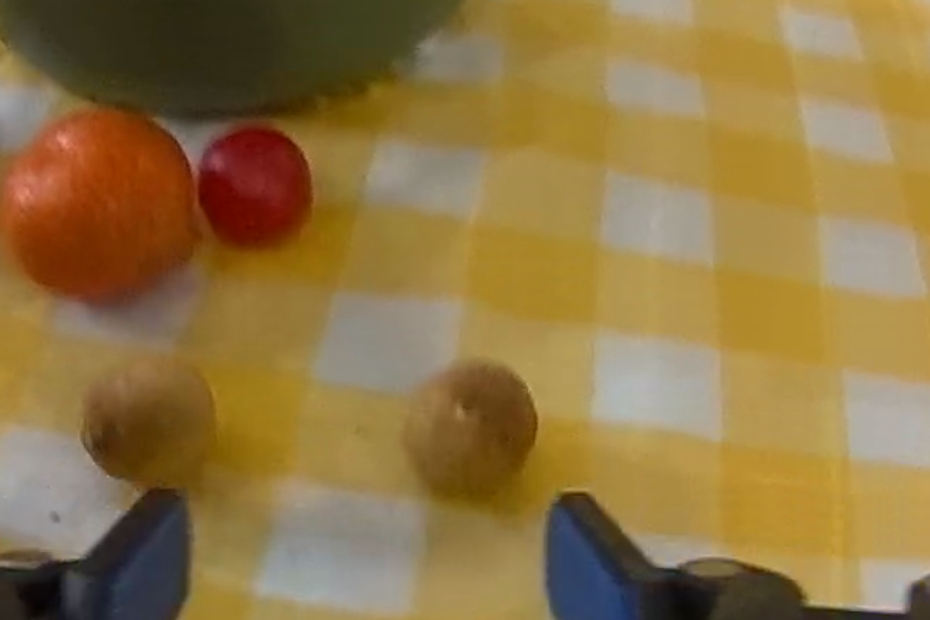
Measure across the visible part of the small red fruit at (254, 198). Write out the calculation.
True span: about 3.0 cm
Opposite edges: (254, 125), (254, 247)
Apparent span = 247 - 125 = 122 px
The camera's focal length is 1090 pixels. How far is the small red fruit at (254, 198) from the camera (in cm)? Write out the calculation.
Distance = focal length * true span / apparent span = 1090 * 3.0 / 122 = 26.8 cm
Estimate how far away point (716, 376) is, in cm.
24.6
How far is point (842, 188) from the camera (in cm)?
29.5
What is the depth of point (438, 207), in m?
0.281
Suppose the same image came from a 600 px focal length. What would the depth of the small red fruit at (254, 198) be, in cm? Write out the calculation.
Distance = focal length * true span / apparent span = 600 * 3.0 / 122 = 14.8 cm
